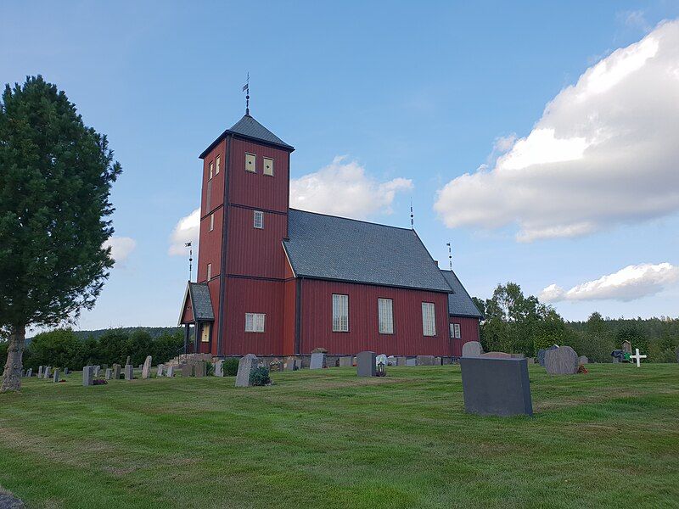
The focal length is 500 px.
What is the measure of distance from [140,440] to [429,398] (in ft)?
24.0

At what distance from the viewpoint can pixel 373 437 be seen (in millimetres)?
8367

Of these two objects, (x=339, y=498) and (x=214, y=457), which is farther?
(x=214, y=457)

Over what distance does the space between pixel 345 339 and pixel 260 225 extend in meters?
10.1

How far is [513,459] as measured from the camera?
21.9ft

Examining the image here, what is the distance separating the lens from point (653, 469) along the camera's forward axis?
6051mm

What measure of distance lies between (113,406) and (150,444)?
21.5 feet

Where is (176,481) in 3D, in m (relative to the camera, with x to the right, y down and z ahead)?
(-2.02, 2.83, 6.21)

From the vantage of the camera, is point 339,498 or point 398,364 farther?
point 398,364

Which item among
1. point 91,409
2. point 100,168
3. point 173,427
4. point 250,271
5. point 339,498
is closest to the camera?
point 339,498

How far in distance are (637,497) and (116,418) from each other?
10600 mm

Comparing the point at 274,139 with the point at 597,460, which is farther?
the point at 274,139

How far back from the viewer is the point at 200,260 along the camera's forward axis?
3684 cm

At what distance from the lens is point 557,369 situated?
18031 mm

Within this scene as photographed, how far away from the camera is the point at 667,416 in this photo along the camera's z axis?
9.51m

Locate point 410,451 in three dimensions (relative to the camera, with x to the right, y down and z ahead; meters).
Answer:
(1.02, 2.85, 7.22)

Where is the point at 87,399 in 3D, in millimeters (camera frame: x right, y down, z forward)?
(-8469, 4870, 16797)

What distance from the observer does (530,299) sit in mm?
63469

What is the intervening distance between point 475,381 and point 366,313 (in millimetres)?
26303

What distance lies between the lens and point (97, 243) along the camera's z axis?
2208cm

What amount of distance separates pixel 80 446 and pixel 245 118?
32782 millimetres

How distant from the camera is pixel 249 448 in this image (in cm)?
786

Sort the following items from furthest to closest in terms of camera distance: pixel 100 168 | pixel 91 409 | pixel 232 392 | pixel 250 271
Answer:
pixel 250 271
pixel 100 168
pixel 232 392
pixel 91 409
